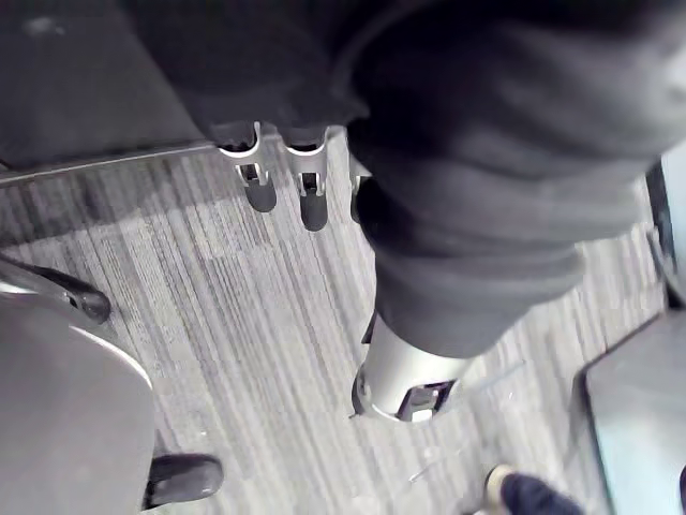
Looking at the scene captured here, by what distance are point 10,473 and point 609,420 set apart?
1.144 m

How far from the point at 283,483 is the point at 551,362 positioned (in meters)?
0.679

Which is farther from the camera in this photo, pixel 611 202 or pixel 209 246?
pixel 209 246

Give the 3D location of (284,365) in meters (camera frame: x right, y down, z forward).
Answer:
(-0.125, 0.173, 0.591)

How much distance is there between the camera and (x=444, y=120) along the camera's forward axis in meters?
0.051

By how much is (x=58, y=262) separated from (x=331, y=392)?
47.7 centimetres

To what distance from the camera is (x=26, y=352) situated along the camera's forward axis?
15.2cm

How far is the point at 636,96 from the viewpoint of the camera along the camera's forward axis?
40 mm

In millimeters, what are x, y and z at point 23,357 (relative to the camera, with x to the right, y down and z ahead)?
(-153, 41, 150)

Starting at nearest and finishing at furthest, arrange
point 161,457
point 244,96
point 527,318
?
point 244,96, point 161,457, point 527,318

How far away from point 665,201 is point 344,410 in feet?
3.780

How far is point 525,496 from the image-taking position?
2.362ft

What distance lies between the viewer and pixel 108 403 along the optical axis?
17.1 centimetres

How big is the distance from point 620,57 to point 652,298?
1.288 metres

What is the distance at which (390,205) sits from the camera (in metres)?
0.069

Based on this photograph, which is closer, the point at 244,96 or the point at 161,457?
the point at 244,96

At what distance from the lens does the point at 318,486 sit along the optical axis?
614mm

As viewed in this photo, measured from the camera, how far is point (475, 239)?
6.4 cm

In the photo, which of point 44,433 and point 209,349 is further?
point 209,349

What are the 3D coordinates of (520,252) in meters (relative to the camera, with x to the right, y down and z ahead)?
(0.034, -0.003, 0.067)

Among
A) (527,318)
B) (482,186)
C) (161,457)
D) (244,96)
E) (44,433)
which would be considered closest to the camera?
(482,186)

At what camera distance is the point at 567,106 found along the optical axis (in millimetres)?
42

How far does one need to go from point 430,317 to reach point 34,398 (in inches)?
7.20
